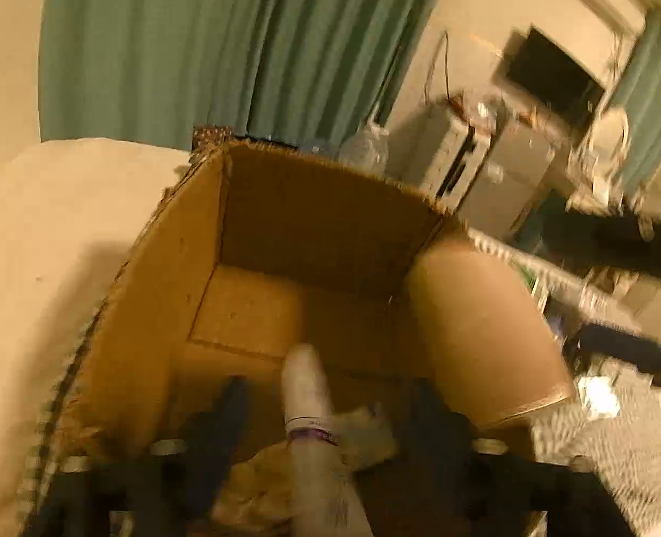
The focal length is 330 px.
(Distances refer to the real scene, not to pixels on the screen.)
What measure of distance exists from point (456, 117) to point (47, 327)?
70.62 inches

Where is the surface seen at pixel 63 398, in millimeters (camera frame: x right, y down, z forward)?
(-224, 102, 192)

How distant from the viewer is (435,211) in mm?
298

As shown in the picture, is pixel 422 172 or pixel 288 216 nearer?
pixel 288 216

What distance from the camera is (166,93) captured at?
86.1 cm

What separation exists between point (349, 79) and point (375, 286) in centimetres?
180.5

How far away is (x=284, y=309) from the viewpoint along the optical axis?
32.9 cm

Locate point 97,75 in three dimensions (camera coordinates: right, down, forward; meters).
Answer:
(-0.531, -0.459, 0.521)

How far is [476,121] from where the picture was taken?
1487mm

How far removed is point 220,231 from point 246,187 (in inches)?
2.28

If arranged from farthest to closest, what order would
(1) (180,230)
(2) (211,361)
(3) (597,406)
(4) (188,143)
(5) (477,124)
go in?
(5) (477,124), (4) (188,143), (3) (597,406), (2) (211,361), (1) (180,230)

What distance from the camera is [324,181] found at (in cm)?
29.4

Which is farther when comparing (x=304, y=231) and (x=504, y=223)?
(x=504, y=223)

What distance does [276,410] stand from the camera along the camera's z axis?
0.810 ft

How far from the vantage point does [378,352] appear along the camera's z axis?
0.320m

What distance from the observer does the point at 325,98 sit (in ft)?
6.054

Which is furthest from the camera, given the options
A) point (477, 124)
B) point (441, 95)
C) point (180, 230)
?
point (441, 95)

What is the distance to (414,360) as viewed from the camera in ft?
0.905

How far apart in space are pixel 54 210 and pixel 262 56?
176.5 cm

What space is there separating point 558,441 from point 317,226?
1.313 ft

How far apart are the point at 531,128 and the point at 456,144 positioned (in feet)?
1.655

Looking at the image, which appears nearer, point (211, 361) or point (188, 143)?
point (211, 361)

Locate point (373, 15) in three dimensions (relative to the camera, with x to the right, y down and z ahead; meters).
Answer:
(0.243, -1.457, 1.472)
